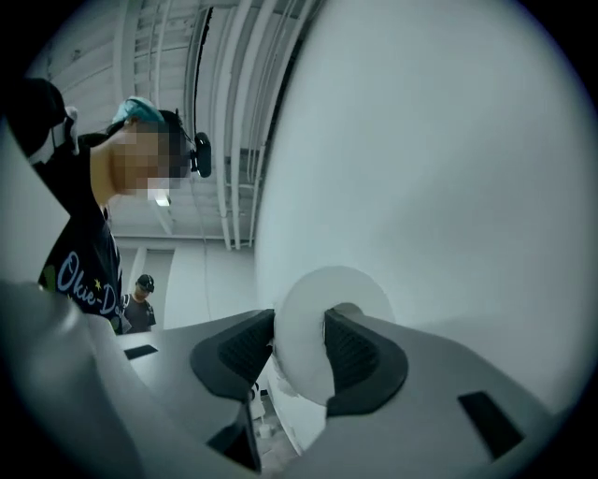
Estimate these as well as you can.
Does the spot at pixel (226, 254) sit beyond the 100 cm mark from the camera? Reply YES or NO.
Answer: YES
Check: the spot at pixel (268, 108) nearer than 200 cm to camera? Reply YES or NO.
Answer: YES
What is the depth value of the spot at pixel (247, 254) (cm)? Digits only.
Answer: 266.8
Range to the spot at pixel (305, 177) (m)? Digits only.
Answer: 0.422
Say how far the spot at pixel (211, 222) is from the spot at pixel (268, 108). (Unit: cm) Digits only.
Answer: 209.0
